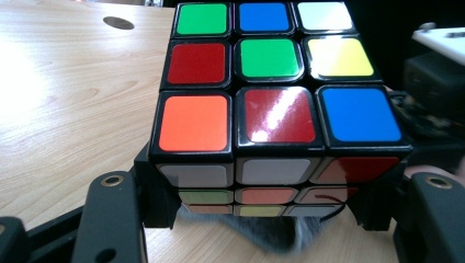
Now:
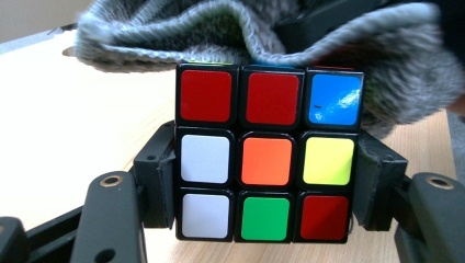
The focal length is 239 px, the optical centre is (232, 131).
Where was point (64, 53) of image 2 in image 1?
[104, 21]
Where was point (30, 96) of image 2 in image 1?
[70, 49]
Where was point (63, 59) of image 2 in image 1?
[104, 26]
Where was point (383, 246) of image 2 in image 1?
out of view
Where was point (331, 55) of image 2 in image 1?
moved
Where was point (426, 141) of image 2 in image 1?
hidden
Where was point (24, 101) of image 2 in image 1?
[65, 51]
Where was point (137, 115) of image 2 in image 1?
hidden
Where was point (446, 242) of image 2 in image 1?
on the gripper
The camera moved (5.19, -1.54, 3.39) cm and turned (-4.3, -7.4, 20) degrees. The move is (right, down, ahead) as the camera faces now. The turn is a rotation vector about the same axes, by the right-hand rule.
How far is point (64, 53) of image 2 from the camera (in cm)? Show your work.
Match in image 1: (104, 21)
Lens distortion: small
Without the rotation = (104, 21) rotated by (4.3, 7.4, -20) degrees = (107, 51)
Disparity in x = 107 - 64 = 43 px
Pixels from centre = 107 - 232 = -125 px
Depth = (focal length * move right - pixels from centre * move ahead) / disparity = (239 * 5.19 - (-125) * 3.39) / 43 = (1240.41 - (-423.75)) / 43 = 1664.16 / 43 = 38.7 cm
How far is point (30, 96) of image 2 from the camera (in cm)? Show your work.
Match in image 1: (70, 49)
Lens distortion: small
Without the rotation = (70, 49) rotated by (4.3, 7.4, -20) degrees = (89, 89)
Disparity in x = 89 - 30 = 59 px
Pixels from centre = 89 - 232 = -143 px
Depth = (focal length * move right - pixels from centre * move ahead) / disparity = (239 * 5.19 - (-143) * 3.39) / 59 = (1240.41 - (-484.77)) / 59 = 1725.18 / 59 = 29.2 cm
